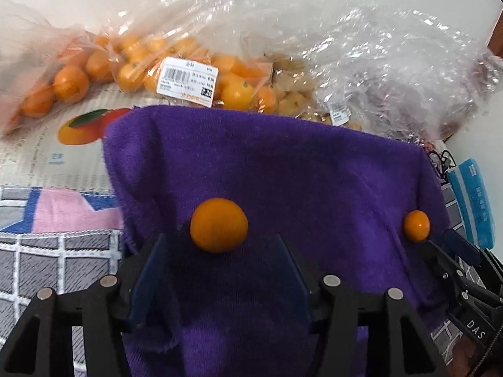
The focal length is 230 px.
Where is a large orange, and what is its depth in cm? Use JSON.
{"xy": [218, 222], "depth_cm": 12.8}
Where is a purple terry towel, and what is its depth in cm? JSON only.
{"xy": [222, 337], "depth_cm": 11.8}
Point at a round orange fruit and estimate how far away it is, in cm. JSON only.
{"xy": [70, 84], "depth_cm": 17.7}
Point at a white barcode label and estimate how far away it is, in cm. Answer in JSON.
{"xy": [189, 80], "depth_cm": 19.2}
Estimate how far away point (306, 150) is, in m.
0.190
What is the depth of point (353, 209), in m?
0.184
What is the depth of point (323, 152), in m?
0.194
